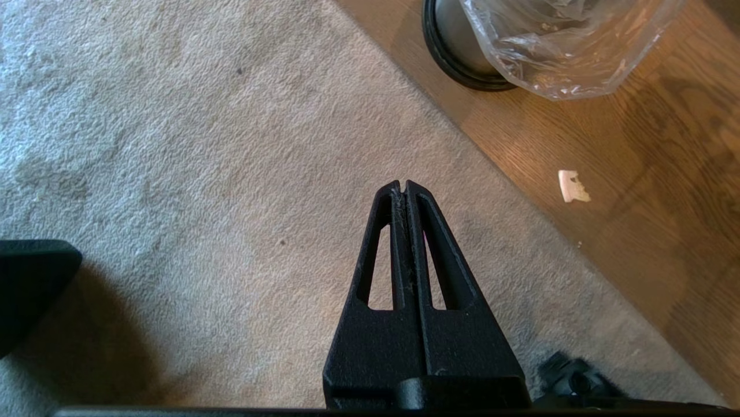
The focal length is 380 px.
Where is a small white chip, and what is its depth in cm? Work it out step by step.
Position in the image: (572, 186)
Endpoints: (568, 170), (577, 200)
Size in the image = √((577 - 568)² + (200 - 170)²) = 31 px
True size ≈ 5.1 cm
Depth = focal length · true size / size in the image = 380 · 5.1 / 31 = 62.5 cm
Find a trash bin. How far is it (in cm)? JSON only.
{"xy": [457, 40], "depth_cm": 53.5}
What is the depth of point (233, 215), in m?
0.61
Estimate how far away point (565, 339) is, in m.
0.63
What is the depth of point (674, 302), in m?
0.64
